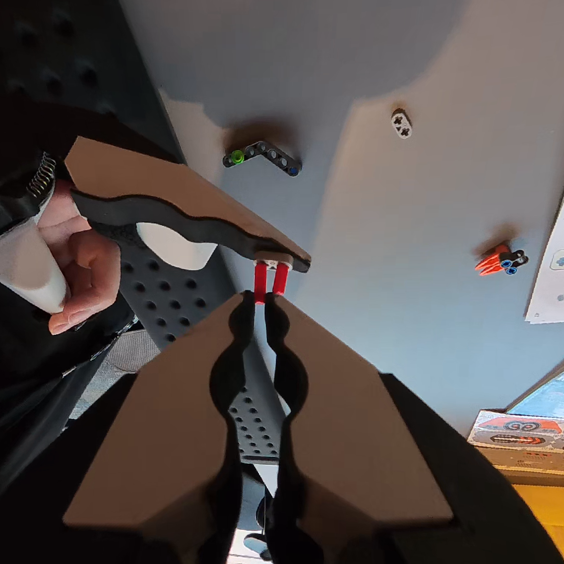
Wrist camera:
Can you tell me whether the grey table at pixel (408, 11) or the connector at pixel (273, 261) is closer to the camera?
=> The connector.
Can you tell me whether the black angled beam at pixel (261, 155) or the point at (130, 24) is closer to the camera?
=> The point at (130, 24).
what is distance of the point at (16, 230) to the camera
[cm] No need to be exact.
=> 16 cm.
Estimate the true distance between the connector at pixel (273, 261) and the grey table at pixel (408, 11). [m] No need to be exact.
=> 0.15 m.
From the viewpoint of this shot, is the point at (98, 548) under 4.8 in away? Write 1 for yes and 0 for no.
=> 1
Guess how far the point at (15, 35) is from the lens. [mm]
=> 222 mm.
